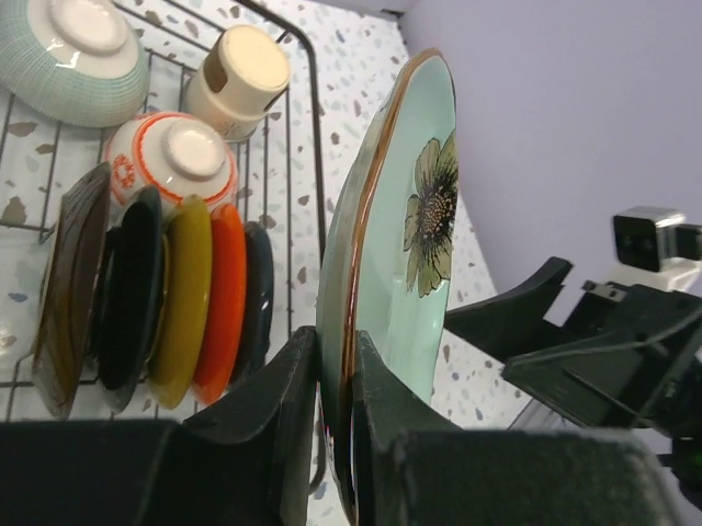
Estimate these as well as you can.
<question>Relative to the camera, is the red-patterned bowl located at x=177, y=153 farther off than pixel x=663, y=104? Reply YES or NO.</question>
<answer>NO</answer>
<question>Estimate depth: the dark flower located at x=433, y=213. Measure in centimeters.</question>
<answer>about 23 centimeters</answer>
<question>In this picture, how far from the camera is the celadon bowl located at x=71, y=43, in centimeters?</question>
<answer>about 30 centimeters</answer>
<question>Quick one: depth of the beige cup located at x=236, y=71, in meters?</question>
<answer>about 0.35 meters</answer>
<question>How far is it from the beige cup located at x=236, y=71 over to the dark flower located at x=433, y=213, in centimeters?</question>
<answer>about 23 centimeters</answer>
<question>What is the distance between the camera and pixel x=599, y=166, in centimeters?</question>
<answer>about 65 centimeters</answer>
